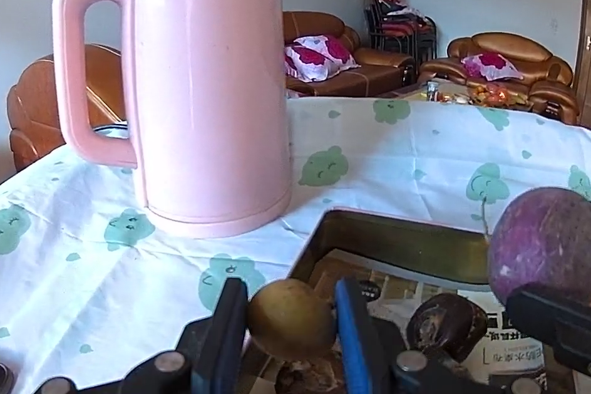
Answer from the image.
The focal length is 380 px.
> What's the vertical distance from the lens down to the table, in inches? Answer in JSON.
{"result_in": 6.7}
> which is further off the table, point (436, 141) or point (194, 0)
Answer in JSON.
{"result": "point (194, 0)"}
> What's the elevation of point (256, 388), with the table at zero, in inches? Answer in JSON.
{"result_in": 0.0}
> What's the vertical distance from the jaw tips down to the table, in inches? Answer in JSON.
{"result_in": 3.1}
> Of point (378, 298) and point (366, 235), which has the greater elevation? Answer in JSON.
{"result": "point (366, 235)"}
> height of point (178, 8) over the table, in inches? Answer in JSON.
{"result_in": 6.8}
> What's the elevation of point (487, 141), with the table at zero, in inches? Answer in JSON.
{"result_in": 1.4}
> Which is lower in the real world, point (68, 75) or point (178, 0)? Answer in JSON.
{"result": "point (68, 75)"}
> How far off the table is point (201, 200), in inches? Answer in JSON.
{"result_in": 1.1}
